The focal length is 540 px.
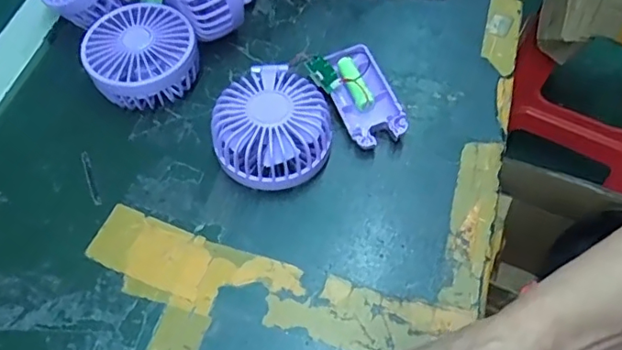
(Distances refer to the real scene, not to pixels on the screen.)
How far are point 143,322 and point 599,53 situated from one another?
4.426 feet

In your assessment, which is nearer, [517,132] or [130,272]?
[130,272]

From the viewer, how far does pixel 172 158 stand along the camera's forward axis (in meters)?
0.418

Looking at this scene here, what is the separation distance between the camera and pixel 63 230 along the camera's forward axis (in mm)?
387

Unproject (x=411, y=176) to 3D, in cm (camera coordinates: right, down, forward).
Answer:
(7.4, 0.1, 40.0)

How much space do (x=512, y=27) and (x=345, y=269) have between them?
273mm

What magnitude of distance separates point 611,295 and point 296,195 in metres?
0.210

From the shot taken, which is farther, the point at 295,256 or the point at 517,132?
the point at 517,132

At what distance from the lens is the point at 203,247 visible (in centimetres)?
37.8

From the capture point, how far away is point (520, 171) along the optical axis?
89.1 centimetres

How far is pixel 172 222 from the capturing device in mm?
391

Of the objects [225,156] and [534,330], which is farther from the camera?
[225,156]

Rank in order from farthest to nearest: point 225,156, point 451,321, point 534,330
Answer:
point 225,156
point 451,321
point 534,330

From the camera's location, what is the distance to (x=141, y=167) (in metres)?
0.416

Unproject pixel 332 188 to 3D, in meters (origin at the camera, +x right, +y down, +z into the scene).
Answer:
(0.016, 0.010, 0.401)

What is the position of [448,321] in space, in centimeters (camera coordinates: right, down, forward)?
(8.8, 9.4, 34.6)

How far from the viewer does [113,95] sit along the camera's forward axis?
421 millimetres

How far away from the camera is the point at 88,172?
0.413m

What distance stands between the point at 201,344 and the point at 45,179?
0.599ft

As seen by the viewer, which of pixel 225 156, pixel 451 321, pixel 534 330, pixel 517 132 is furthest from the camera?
pixel 517 132

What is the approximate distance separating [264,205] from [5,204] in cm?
19.2

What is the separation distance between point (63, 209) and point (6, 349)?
0.101m

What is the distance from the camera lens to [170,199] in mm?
400
